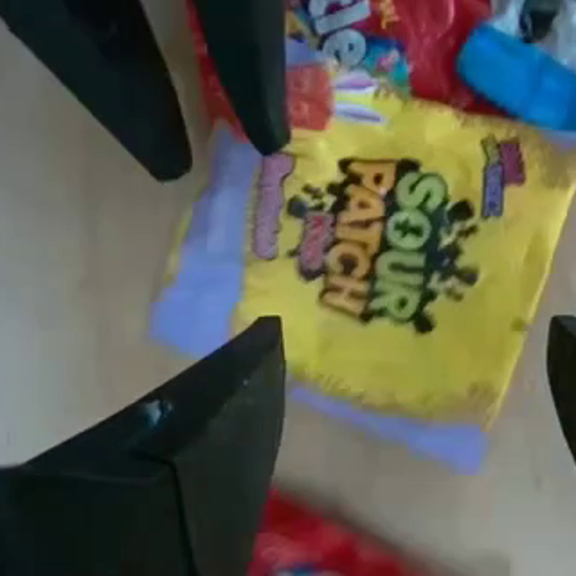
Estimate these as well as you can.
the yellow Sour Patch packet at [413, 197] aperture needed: 2.5 inches
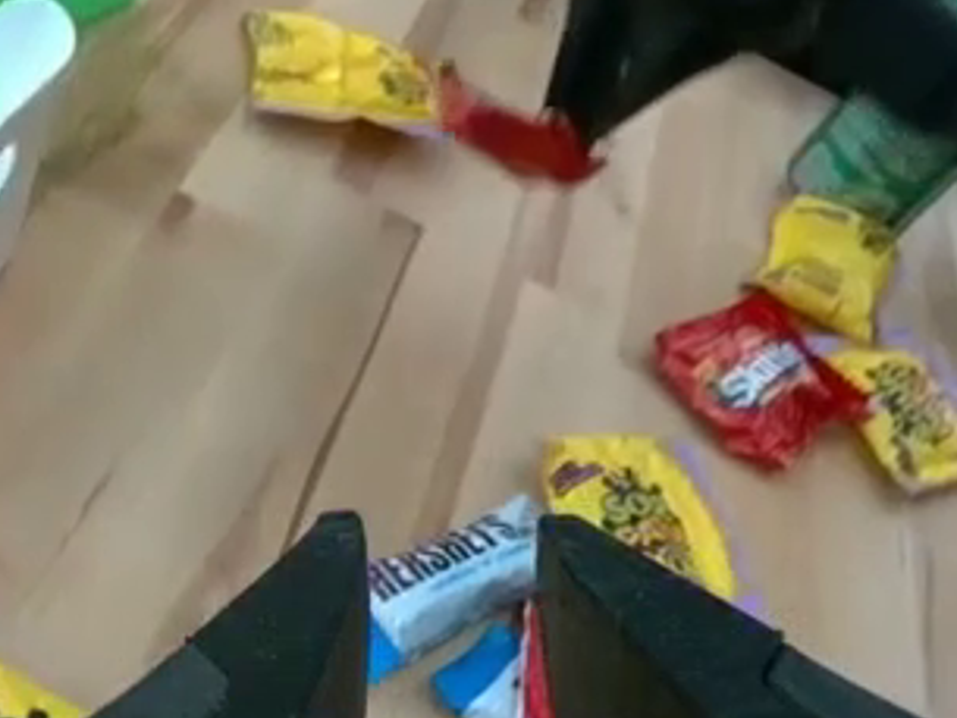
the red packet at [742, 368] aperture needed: 2.5 inches
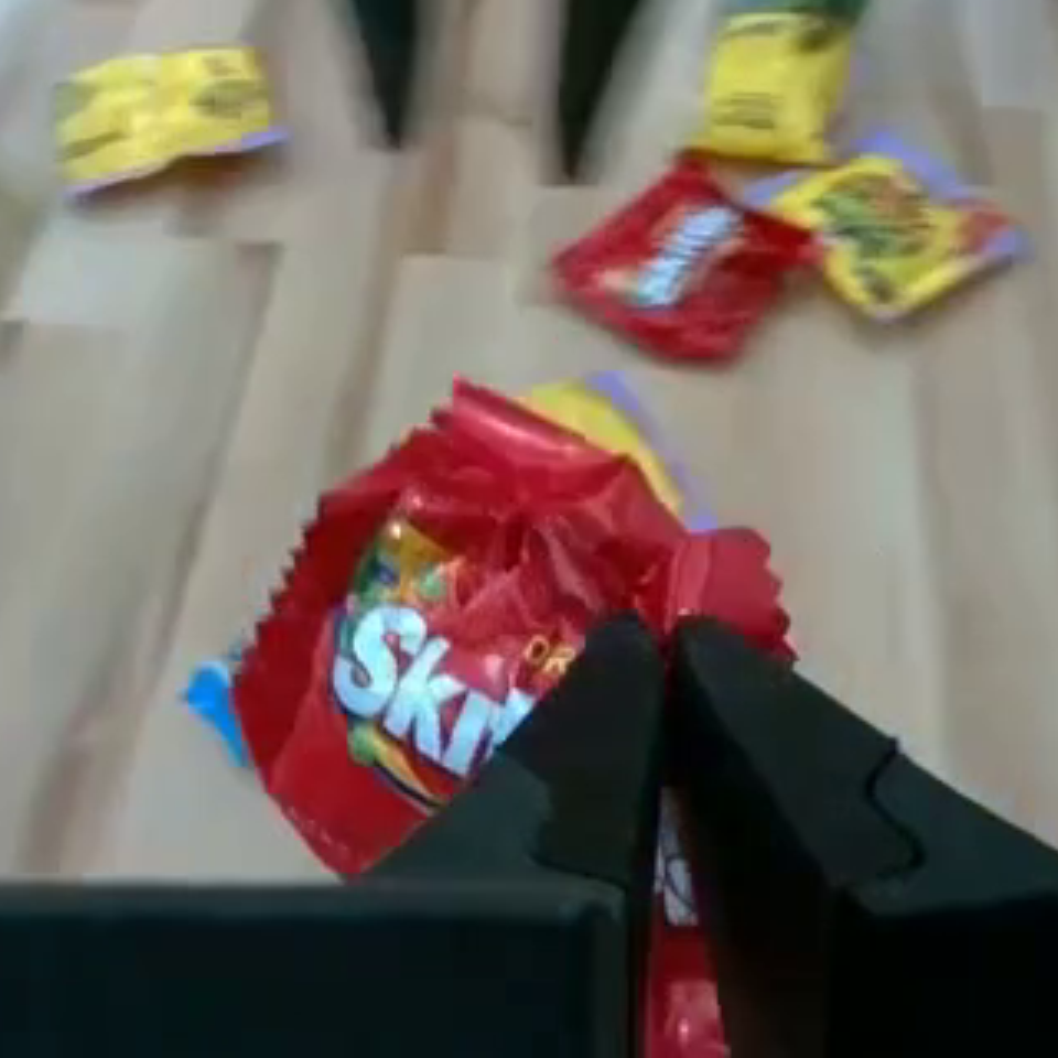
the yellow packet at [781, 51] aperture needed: 2.1 inches
